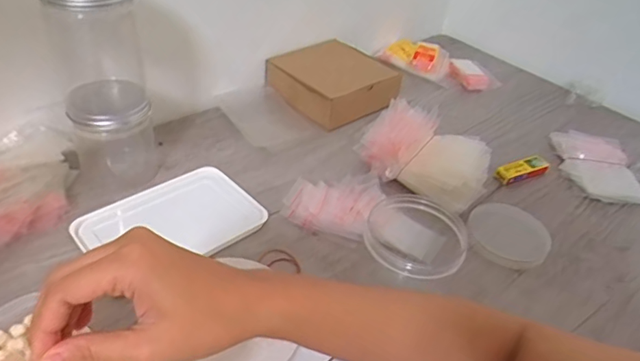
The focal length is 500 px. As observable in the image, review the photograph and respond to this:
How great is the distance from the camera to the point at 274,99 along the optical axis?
32.19 inches

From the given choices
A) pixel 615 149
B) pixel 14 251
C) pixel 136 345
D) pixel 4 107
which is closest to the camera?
pixel 136 345

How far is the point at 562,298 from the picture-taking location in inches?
22.54

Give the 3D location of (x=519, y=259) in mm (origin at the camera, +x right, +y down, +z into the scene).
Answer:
(246, 98, 610)

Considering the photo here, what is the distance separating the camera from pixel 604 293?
0.583 m

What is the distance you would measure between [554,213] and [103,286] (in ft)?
2.084

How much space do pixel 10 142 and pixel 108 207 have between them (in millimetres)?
155

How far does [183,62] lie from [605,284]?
0.621 meters

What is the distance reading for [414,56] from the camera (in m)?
1.006

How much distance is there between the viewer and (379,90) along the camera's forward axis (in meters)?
0.794

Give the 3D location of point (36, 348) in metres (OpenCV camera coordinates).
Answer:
(-0.136, 0.081, 0.238)

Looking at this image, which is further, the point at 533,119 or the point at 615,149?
the point at 533,119

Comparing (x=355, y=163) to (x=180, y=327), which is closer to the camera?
(x=180, y=327)

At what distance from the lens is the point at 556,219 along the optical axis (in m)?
0.689

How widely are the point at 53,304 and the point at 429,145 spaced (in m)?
0.568

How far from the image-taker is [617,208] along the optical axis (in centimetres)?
72.2

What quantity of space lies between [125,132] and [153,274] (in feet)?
1.227

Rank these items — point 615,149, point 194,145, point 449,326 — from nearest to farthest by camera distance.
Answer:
point 449,326
point 194,145
point 615,149

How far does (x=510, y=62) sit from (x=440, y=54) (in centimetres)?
26.2

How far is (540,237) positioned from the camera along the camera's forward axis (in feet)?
2.102

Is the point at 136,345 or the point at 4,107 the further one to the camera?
the point at 4,107

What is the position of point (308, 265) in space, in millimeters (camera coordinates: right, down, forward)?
(-13, 95, 554)

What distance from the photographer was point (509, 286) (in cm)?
57.4
